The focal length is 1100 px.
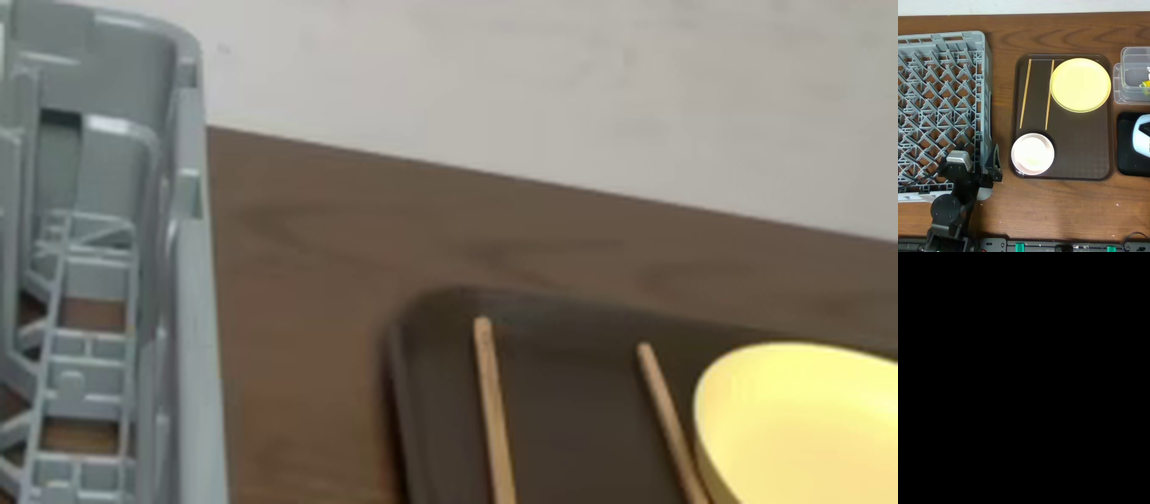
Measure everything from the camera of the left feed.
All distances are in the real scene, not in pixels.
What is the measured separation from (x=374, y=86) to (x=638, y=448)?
0.887ft

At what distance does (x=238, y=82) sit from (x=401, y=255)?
0.148 meters

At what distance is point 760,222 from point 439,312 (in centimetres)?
27.8

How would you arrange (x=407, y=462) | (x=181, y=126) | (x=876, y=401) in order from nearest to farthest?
(x=181, y=126), (x=407, y=462), (x=876, y=401)

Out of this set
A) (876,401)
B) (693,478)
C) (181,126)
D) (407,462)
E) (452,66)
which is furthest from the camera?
(452,66)

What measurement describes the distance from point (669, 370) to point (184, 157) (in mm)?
247

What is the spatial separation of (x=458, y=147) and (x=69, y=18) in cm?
25.9

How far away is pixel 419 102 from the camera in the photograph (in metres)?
0.613

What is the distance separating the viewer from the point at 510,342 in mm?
470

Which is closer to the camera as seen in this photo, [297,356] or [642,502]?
[642,502]

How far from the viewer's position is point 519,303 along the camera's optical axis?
49.1 cm

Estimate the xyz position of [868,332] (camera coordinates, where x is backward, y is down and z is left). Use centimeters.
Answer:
(-57.4, 4.3, -21.7)

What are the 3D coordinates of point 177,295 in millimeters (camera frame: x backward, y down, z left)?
(-257, 11, 64)

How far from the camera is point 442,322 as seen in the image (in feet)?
1.535

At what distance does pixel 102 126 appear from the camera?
17.04 inches

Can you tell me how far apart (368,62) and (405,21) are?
0.029 metres

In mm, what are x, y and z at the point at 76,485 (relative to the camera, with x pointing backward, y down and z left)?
(-318, 69, 110)

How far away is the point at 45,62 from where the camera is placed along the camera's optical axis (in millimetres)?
420

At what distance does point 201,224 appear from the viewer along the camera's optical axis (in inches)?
11.43

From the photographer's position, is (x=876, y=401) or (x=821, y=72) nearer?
(x=876, y=401)

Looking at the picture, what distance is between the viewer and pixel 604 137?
2.091 ft

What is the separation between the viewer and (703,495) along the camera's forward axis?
1.330 feet

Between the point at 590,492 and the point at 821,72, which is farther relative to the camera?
the point at 821,72
